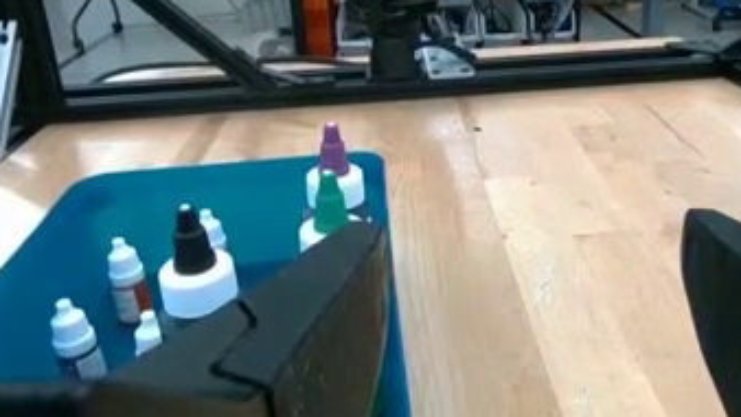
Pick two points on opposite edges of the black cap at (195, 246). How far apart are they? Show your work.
True size ≈ 2.2 cm
Endpoints: (195, 213), (195, 273)
Size in pixels = 273 - 213 = 60 px
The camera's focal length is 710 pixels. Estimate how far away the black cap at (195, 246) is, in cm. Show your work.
Distance from the camera = focal length * true size / size in pixels = 710 * 2.2 / 60 = 26.0 cm
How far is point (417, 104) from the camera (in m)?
0.747
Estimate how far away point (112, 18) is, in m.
3.638
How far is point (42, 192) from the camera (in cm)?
57.0
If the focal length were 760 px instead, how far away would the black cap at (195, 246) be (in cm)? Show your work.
Distance from the camera = focal length * true size / size in pixels = 760 * 2.2 / 60 = 27.9 cm
